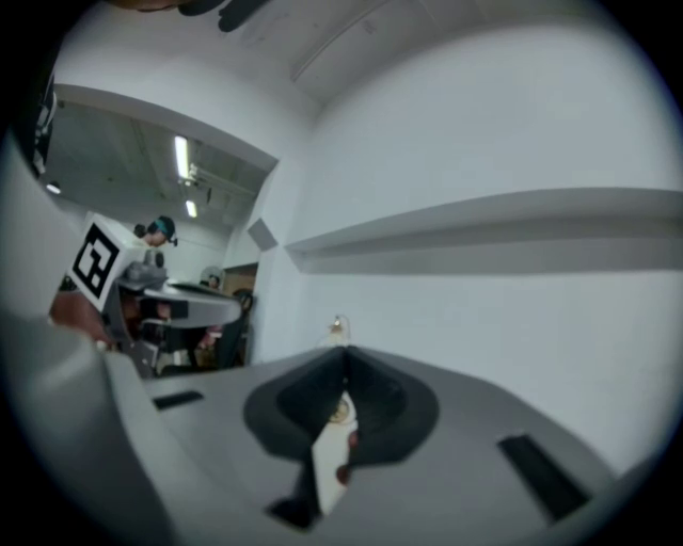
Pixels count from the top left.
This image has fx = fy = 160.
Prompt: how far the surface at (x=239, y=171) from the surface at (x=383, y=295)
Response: 3410 mm.

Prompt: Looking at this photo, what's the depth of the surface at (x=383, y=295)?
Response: 558 mm.

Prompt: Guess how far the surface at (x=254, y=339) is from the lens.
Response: 901 mm.

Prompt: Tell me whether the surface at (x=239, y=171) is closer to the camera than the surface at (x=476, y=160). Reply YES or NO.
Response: NO.

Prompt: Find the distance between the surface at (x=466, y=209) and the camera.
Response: 311 mm.

